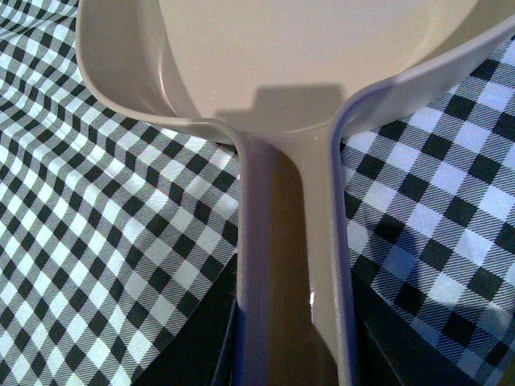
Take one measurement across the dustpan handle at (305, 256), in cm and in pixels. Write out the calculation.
Actual size ≈ 2.7 cm
Opposite edges: (239, 256), (347, 256)
Size in the image = 347 - 239 = 108 px
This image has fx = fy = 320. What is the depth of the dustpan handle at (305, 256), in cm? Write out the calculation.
Distance = focal length · actual size / size in the image = 320 · 2.7 / 108 = 8.0 cm
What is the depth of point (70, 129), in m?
0.222
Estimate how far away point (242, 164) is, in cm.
9.4
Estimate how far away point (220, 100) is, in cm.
17.9
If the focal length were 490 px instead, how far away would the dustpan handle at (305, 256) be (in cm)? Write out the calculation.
Distance = focal length · actual size / size in the image = 490 · 2.7 / 108 = 12.2 cm
